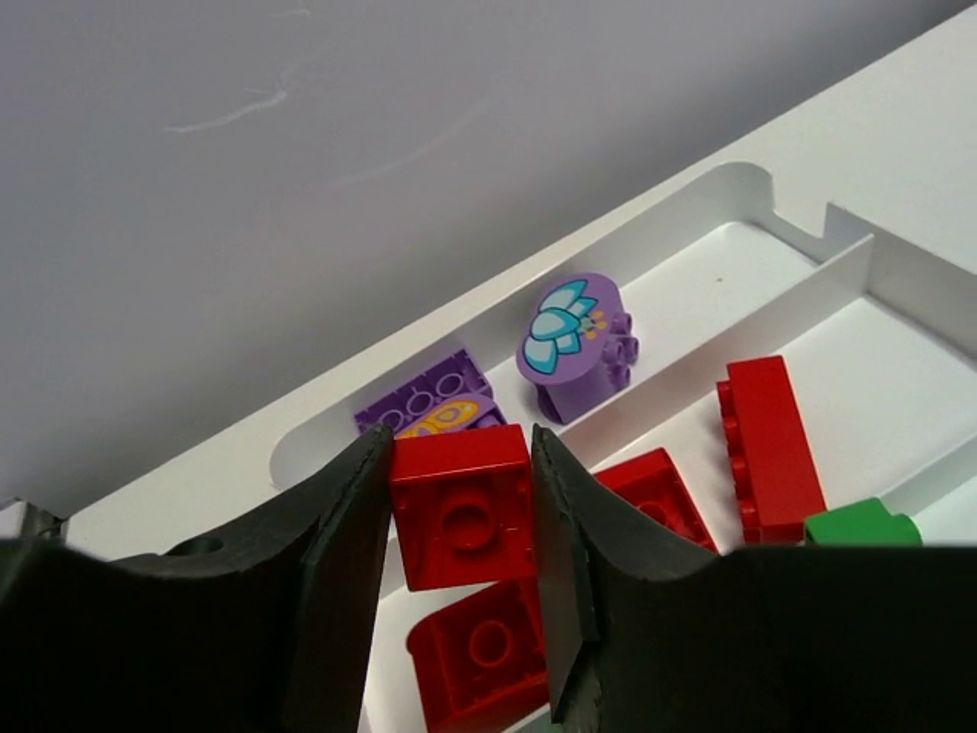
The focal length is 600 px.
Straight-line range from the fingertips to the small red plastic brick located at [460, 484]: 0.8 inches.
Distance from the claw tips to the white tray located at [870, 319] is estimated at 7.5 inches.
Measured from the fingertips, the green brick located at [863, 523] is 4.0 inches away.
